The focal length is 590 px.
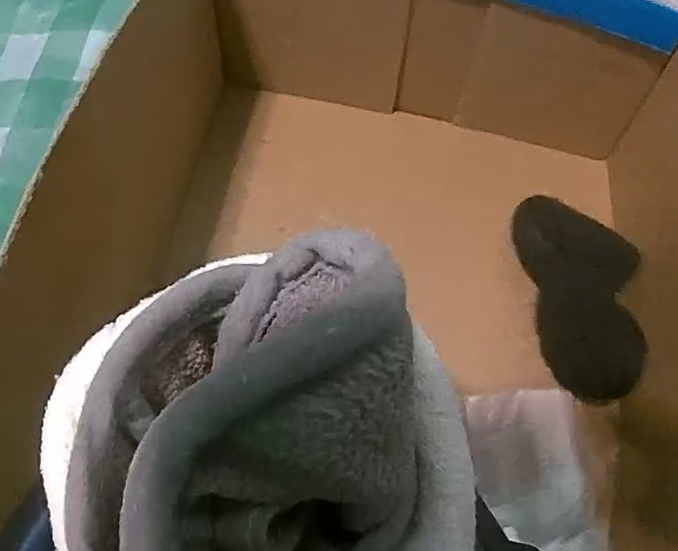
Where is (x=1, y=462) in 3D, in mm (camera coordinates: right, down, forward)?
(-90, 50, 133)

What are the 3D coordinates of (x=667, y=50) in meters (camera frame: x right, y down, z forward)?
(0.153, -0.104, 0.224)

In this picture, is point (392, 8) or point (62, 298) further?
point (392, 8)

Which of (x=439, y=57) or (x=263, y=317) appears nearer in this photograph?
(x=263, y=317)

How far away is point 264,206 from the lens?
0.886 ft

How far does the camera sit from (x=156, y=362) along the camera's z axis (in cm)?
8.2

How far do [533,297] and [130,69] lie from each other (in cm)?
19.7

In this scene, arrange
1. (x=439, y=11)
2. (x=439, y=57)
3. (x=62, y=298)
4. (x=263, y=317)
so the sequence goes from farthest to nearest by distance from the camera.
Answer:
1. (x=439, y=57)
2. (x=439, y=11)
3. (x=62, y=298)
4. (x=263, y=317)

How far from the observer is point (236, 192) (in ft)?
0.893

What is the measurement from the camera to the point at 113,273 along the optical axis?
7.88 inches

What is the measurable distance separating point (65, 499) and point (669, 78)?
281 mm

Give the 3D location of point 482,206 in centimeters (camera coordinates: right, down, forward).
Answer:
(7.1, -3.5, 28.3)

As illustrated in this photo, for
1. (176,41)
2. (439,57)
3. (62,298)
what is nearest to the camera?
(62,298)

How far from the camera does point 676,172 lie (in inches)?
8.80

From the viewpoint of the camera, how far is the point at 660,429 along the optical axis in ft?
0.664

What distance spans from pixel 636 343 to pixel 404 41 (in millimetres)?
168

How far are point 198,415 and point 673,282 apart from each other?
21.7 cm

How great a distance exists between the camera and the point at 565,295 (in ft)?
0.739

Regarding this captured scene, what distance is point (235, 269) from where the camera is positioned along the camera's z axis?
0.091m

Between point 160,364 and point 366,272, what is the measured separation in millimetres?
33

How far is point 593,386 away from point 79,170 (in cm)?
19.9

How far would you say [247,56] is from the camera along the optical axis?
28.3 centimetres

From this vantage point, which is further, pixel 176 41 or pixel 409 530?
pixel 176 41
